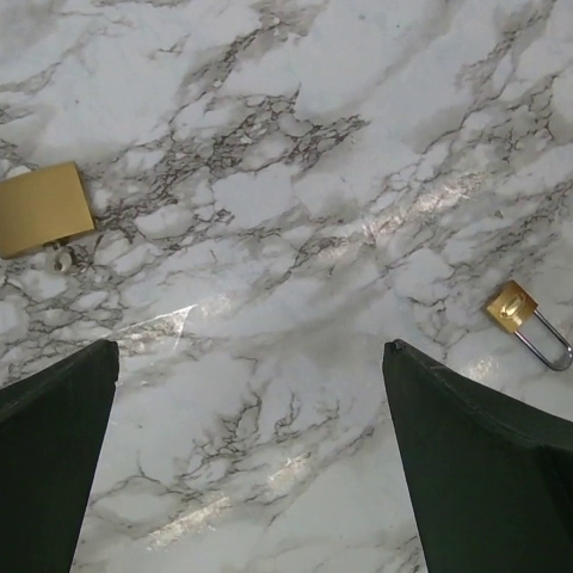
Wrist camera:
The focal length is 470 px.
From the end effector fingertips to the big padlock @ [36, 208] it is 23.5 cm.
